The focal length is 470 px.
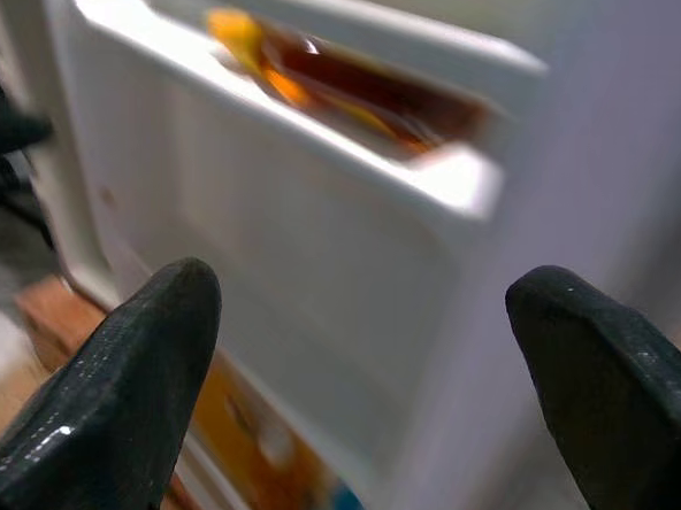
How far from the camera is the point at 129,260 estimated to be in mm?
413

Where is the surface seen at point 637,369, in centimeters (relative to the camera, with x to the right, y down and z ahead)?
(4.2, 1.6, 6.6)

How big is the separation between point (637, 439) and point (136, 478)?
0.070 meters

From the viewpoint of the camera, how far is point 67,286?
88.0 cm

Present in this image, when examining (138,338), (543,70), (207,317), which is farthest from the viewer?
(543,70)

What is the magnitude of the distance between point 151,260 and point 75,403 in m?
0.382

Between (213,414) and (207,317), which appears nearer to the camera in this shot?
(207,317)

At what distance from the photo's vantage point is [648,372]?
6.5 cm

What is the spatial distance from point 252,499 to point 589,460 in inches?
17.88

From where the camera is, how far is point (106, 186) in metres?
0.372

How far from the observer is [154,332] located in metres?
0.070

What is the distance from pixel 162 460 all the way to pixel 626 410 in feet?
0.230

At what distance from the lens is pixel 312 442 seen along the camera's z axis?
0.305 metres

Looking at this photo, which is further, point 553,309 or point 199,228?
point 199,228

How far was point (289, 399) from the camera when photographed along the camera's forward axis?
0.324 metres

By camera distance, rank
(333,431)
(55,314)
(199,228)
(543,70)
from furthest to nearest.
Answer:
1. (55,314)
2. (199,228)
3. (333,431)
4. (543,70)

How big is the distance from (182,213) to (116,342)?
1.218ft

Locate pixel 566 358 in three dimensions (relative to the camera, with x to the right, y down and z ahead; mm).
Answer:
(40, 18, 82)

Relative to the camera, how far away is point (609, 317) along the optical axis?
0.245 ft

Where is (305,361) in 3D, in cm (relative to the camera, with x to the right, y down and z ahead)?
(-2.6, 7.7, 33.4)

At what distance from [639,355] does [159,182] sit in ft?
1.285

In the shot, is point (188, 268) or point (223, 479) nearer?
point (188, 268)

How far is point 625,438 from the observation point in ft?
0.219
